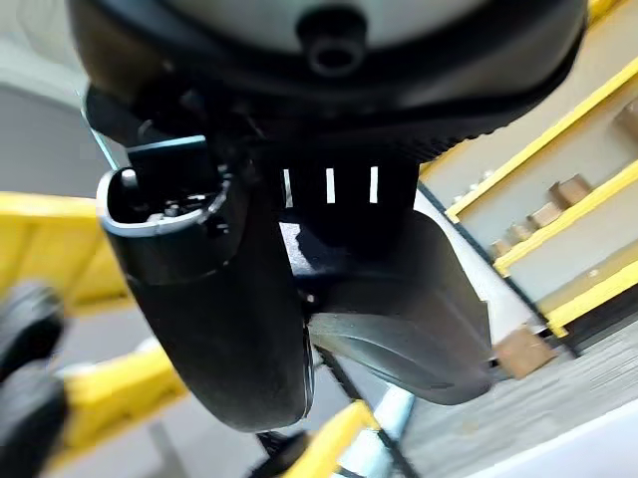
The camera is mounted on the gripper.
Does the surface at x=263, y=233 appear closer to the camera than the surface at x=442, y=360 in this picture? Answer yes or no.
Answer: Yes
Looking at this photo, what's the depth of the surface at x=133, y=266?
Answer: It's about 6 centimetres away.
From where this photo was taken, how far away is the surface at x=411, y=140?
Answer: 7 centimetres from the camera.
